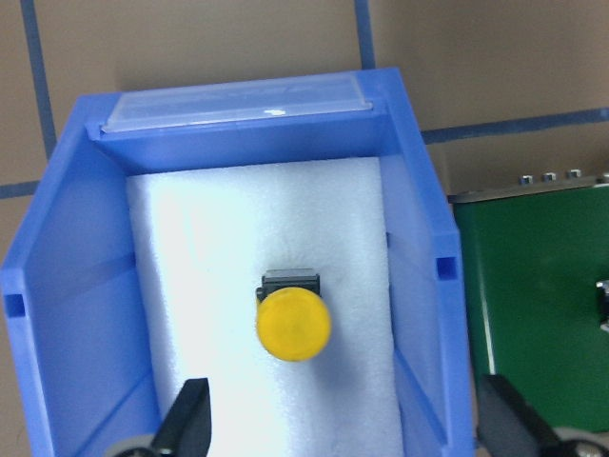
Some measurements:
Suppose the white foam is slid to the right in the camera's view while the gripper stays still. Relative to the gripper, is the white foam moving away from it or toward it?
toward it
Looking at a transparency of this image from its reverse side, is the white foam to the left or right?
right
